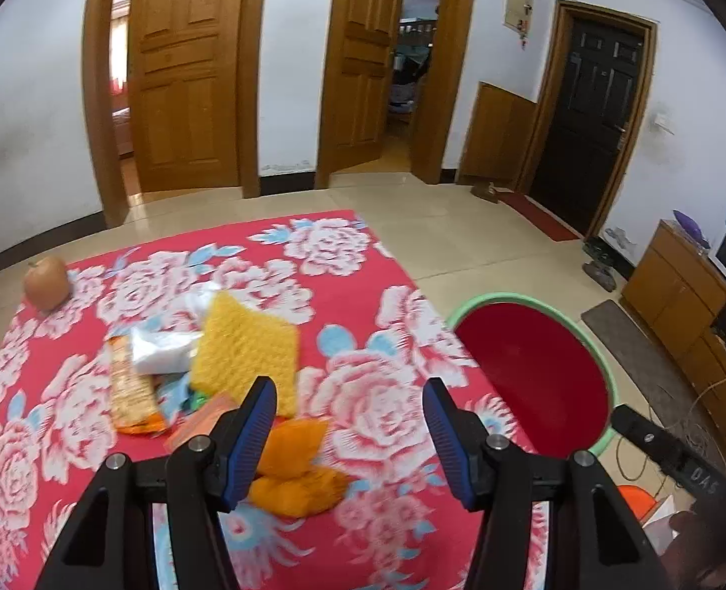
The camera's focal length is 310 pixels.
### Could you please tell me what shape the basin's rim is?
Round

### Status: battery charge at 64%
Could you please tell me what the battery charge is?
64%

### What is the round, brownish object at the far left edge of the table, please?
A round fruit, perhaps a pear

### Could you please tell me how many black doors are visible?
There is one black door.

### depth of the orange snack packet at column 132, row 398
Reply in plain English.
The scene depth at the orange snack packet at column 132, row 398 is 0.175 meters.

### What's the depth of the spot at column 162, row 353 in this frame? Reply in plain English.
The spot at column 162, row 353 has a depth from the camera of 0.192 meters.

